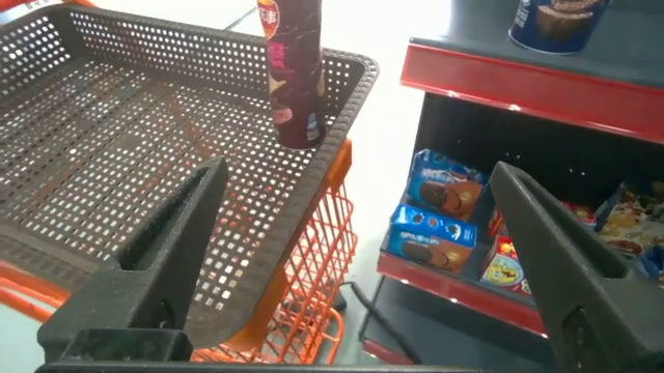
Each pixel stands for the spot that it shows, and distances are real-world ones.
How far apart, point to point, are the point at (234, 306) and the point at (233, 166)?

217 millimeters.

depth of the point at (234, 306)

220 millimeters.

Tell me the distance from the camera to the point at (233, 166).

403 millimeters.

